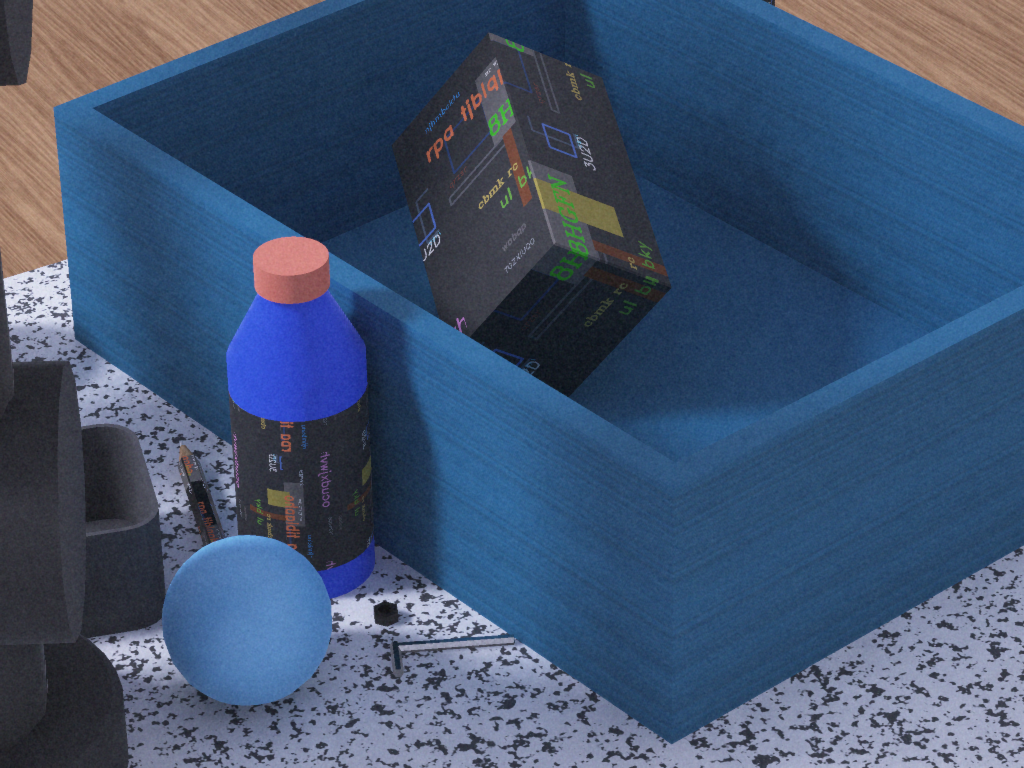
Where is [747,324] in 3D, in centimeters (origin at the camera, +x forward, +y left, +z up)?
(171.7, -10.7, 2.7)

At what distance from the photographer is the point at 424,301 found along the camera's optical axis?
1738 millimetres

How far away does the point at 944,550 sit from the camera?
1.535 m

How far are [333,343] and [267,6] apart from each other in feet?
7.553

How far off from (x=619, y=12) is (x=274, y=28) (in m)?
0.179

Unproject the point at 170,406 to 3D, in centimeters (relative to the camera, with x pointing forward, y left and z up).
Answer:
(167.2, 15.1, -1.0)

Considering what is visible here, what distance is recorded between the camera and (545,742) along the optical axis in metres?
1.466

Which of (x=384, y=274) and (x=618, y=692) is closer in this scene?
(x=618, y=692)

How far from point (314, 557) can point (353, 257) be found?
10.65 inches

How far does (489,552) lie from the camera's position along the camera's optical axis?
4.969ft

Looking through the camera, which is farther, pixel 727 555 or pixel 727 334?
pixel 727 334

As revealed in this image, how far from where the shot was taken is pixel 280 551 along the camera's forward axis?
57.78 inches

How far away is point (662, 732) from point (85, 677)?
0.734 feet

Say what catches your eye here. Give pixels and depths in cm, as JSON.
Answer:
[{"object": "ball", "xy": [247, 620], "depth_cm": 144.7}, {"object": "pencil", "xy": [199, 497], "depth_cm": 159.5}]

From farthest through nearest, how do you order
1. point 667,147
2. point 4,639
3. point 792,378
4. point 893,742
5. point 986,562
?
1. point 667,147
2. point 792,378
3. point 986,562
4. point 893,742
5. point 4,639

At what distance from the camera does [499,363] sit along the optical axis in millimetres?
1474

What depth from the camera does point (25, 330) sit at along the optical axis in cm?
172.8

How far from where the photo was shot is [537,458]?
4.797ft
